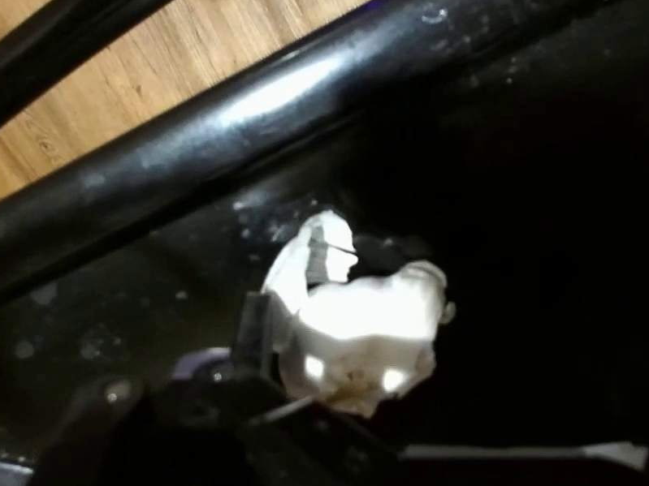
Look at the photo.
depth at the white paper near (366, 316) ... 0.147 meters
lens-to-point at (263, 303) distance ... 0.148 meters
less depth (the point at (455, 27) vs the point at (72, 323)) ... the point at (455, 27)
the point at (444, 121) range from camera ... 0.164 meters
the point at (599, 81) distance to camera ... 0.160 meters
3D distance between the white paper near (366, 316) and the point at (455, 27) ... 0.075 meters
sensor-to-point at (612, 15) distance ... 0.155 meters
